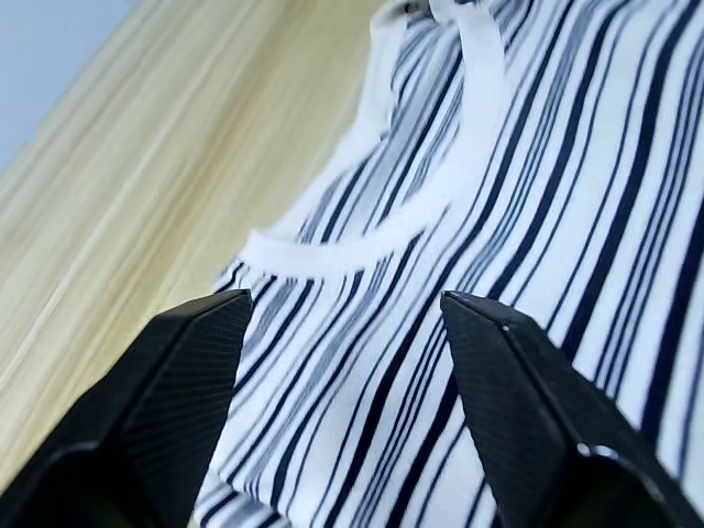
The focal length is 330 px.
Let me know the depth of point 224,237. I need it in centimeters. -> 21.8 centimeters
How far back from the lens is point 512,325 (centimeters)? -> 6.7 centimeters
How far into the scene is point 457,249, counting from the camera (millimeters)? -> 148 millimeters
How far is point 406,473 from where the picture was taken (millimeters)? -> 114 millimeters
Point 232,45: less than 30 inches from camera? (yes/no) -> yes
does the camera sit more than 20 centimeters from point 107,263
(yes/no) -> yes
